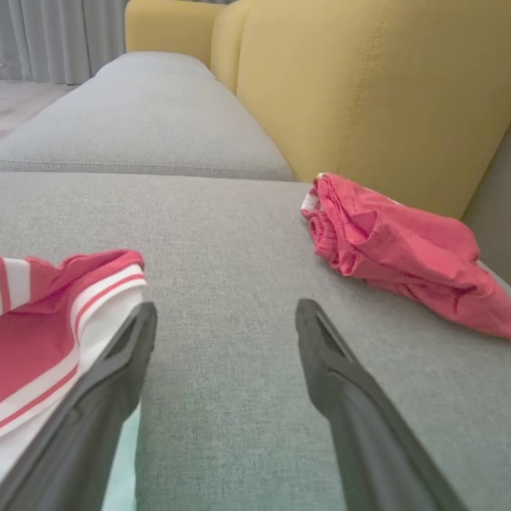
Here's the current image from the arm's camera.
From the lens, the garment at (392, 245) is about 231 mm away.
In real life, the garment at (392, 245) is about 181 mm long.
